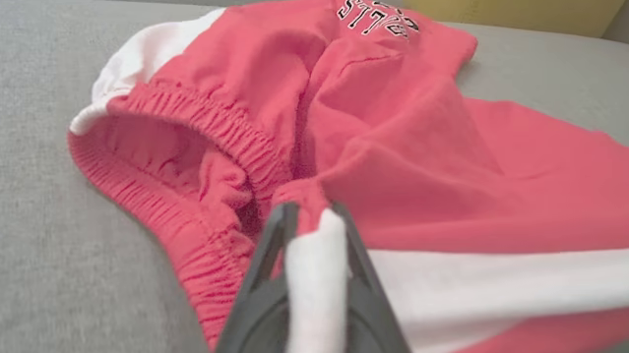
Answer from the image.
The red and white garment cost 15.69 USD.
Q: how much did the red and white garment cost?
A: 15.69 USD
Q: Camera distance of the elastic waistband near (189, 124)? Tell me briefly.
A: The range from the camera to the elastic waistband near (189, 124) is 6.6 inches.
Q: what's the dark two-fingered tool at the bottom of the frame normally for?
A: It is used to grip and hold onto things.
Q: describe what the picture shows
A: A dark gripper pinches part of a red and white garment with a gathered opening and some lettering, lying on a grey surface.
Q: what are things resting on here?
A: a plain grey surface
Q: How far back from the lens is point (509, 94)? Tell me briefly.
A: From the lens, point (509, 94) is about 13.2 inches away.
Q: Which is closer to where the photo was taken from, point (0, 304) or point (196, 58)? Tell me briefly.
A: Between point (0, 304) and point (196, 58), the one that comes first in depth is point (0, 304).
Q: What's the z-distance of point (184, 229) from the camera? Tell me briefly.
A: The camera is separated from point (184, 229) by 6.4 inches.
